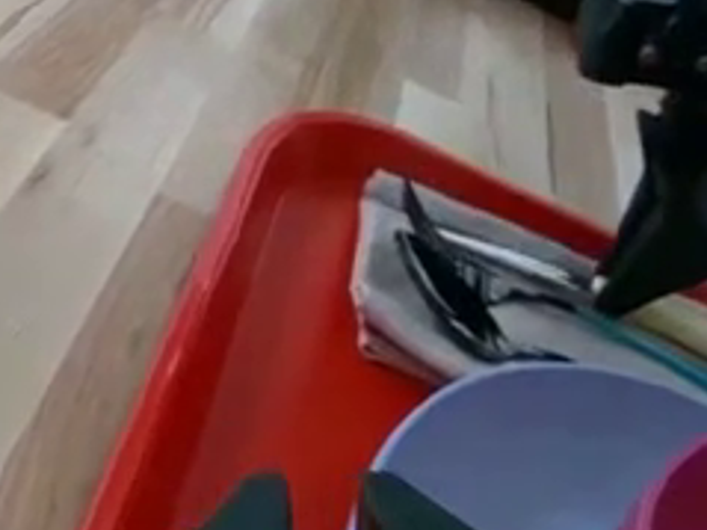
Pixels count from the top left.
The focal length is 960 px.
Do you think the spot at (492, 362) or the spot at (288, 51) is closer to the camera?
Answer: spot at (492, 362)
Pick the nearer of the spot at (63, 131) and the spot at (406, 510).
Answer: spot at (406, 510)
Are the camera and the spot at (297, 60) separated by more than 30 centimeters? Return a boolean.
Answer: true
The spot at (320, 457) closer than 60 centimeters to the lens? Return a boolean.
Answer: true
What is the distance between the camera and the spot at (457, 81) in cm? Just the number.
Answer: 57.0
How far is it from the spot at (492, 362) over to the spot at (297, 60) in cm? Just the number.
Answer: 21.2
